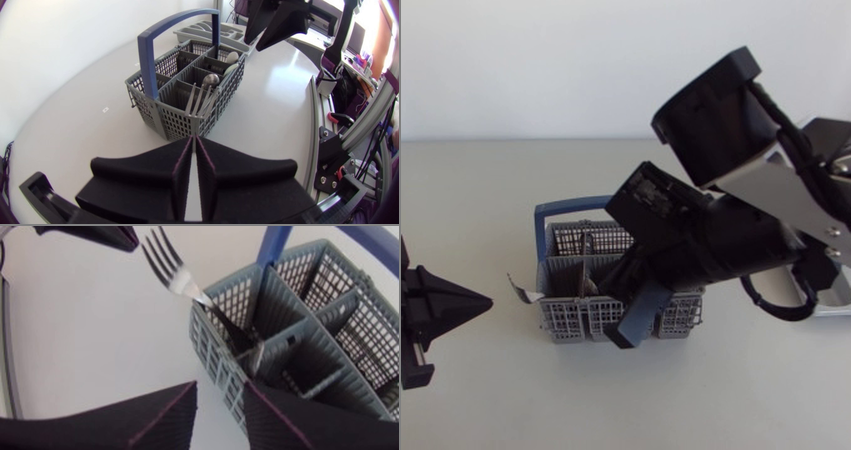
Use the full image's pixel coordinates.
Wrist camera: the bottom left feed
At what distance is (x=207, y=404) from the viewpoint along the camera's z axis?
11.78 inches

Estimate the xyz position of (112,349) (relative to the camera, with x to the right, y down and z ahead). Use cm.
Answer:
(-10.4, 1.5, 33.4)

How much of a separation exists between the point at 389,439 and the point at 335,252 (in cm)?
23.9

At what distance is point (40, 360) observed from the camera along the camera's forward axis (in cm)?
32.9

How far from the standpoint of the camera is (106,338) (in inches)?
13.39

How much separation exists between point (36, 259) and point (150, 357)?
0.921 ft

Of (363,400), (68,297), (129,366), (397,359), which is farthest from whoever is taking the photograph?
(68,297)

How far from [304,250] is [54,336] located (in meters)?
0.32

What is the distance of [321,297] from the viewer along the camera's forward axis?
0.891 ft

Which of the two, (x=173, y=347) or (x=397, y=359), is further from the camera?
(x=173, y=347)

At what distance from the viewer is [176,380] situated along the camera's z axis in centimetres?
31.3

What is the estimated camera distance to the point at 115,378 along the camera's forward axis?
0.32 m

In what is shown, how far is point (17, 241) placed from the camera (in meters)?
0.44

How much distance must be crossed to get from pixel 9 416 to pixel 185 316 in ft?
0.82

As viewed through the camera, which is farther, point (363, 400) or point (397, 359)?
point (397, 359)

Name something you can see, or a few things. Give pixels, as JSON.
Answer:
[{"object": "fork", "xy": [163, 255]}]

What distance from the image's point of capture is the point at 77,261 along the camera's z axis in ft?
1.32

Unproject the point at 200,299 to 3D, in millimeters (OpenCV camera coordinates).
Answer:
(1, -30, 222)
